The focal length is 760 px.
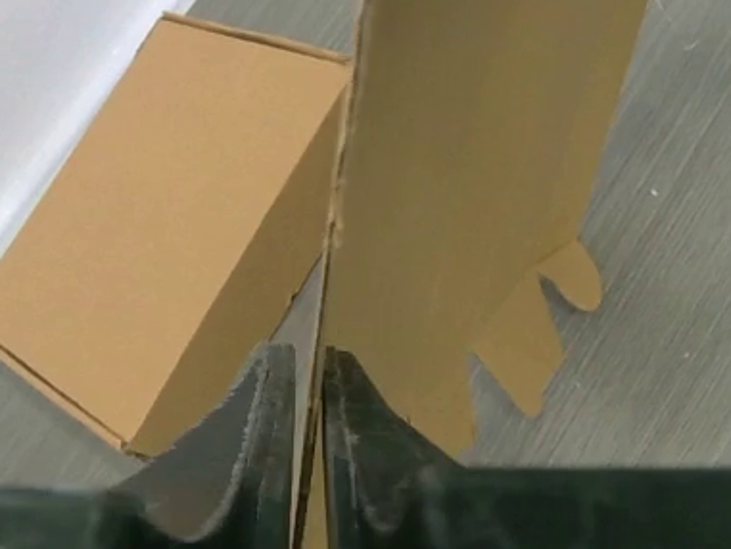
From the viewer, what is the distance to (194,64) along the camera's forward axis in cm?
49.8

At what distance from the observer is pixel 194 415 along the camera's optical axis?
1.429ft

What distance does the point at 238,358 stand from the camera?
17.65 inches

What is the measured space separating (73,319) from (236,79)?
0.181 metres

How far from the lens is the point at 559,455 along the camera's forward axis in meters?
0.379

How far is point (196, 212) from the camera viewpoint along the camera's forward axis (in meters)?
0.445

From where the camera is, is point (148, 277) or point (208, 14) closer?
point (148, 277)

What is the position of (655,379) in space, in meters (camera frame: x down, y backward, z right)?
(0.051, -0.377, 0.142)

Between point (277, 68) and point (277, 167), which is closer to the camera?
point (277, 167)

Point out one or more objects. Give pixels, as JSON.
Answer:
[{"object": "sheet", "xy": [495, 133]}]

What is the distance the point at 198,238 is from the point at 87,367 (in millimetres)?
99

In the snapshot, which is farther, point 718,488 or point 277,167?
point 277,167

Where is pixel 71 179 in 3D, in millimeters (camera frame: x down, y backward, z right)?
(-64, -498, -199)

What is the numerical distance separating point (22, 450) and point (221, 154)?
249 millimetres

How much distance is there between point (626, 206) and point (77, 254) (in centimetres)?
32.9

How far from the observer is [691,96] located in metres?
0.427

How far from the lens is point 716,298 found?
0.381 meters

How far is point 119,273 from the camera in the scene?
44.8 cm
